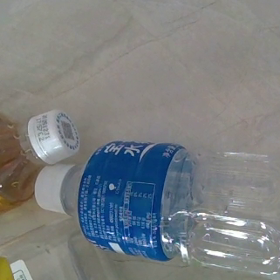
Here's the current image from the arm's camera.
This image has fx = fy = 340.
tool tip to the blue-labelled bottle @ (181, 208) (m)	0.073
